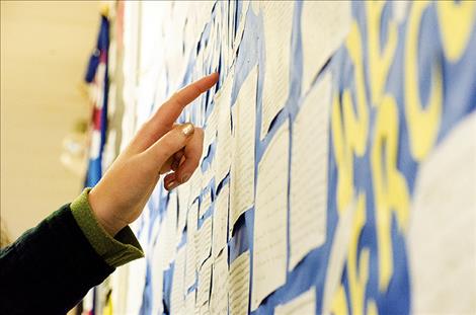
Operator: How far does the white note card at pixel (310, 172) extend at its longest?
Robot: 15.1 centimeters, roughly.
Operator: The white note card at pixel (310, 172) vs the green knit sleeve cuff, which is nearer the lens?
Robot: Going with the white note card.
